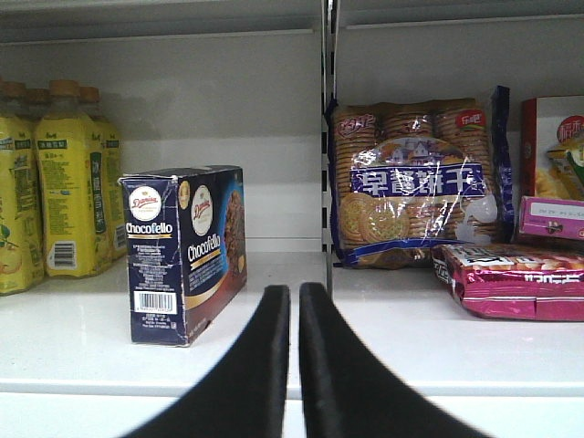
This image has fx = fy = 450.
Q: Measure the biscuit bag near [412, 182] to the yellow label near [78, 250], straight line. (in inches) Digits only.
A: 14.5
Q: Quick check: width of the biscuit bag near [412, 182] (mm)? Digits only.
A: 173
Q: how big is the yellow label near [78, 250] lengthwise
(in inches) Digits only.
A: 6.7
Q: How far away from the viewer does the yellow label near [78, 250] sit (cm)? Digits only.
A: 49.2
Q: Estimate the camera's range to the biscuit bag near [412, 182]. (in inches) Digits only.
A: 19.0
